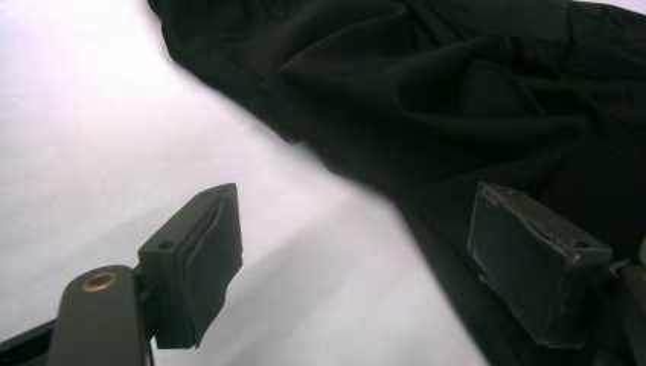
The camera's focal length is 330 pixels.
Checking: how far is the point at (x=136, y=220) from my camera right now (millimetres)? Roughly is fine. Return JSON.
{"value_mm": 133}

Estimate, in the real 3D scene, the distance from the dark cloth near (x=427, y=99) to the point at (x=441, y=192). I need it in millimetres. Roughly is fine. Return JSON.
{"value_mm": 58}

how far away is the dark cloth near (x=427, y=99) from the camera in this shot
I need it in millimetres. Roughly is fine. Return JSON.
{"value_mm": 178}

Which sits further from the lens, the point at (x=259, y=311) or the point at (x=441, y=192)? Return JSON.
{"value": "point at (x=441, y=192)"}

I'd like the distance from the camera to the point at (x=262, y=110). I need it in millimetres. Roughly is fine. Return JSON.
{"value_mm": 171}

